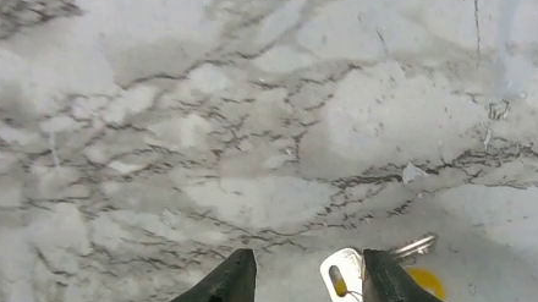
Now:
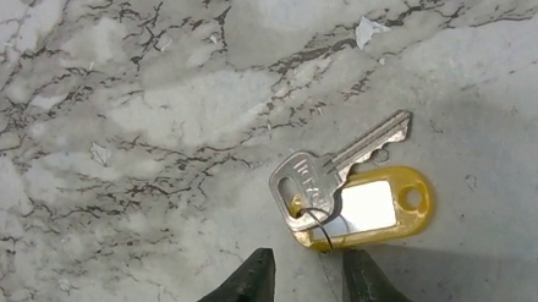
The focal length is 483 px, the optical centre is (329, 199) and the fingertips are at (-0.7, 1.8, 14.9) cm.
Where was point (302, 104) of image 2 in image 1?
[354, 213]
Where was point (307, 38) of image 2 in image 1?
[365, 167]
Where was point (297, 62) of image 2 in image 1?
[355, 183]
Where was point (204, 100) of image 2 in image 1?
[273, 195]
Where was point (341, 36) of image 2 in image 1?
[392, 171]
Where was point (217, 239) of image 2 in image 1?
[267, 301]
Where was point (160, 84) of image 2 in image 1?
[236, 175]
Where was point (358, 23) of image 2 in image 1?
[406, 166]
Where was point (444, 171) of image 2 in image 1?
[454, 278]
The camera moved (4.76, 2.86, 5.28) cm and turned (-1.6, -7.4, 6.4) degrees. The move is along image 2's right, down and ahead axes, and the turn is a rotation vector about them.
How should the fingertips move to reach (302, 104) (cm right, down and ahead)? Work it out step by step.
In image 1: (354, 213)
Lens distortion: small
Without the rotation = (354, 213) rotated by (1.6, 7.4, -6.4) degrees = (418, 193)
Disparity in x = 418 - 302 = 116 px
Pixels from centre = 418 - 329 = 89 px
Depth = (focal length × move right - pixels from centre × move ahead) / disparity = (483 × 4.76 - 89 × 5.28) / 116 = (2299.08 - 469.92) / 116 = 1829.16 / 116 = 15.8 cm
Right of the camera = (x - centre x) × depth / focal length = (302 - 329) × 15.8 / 483 = -0.9 cm
Down from the camera = (y - centre y) × depth / focal length = (104 - 199) × 15.8 / 483 = -3.1 cm
Offset = (right, down, depth) - fingertips = (-0.9, -3.1, 15.8) - (-0.7, 1.8, 14.9) = (-0.2, -4.9, 0.9) cm
Between the fingers? no
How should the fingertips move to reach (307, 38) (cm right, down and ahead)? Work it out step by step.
In image 1: (365, 167)
Lens distortion: small
Without the rotation = (365, 167) rotated by (1.6, 7.4, -6.4) degrees = (424, 145)
Disparity in x = 424 - 307 = 117 px
Pixels from centre = 424 - 329 = 95 px
Depth = (focal length × move right - pixels from centre × move ahead) / disparity = (483 × 4.76 - 95 × 5.28) / 117 = (2299.08 - 501.6) / 117 = 1797.48 / 117 = 15.4 cm
Right of the camera = (x - centre x) × depth / focal length = (307 - 329) × 15.4 / 483 = -0.7 cm
Down from the camera = (y - centre y) × depth / focal length = (38 - 199) × 15.4 / 483 = -5.1 cm
Offset = (right, down, depth) - fingertips = (-0.7, -5.1, 15.4) - (-0.7, 1.8, 14.9) = (0.0, -6.9, 0.5) cm
Between the fingers? no
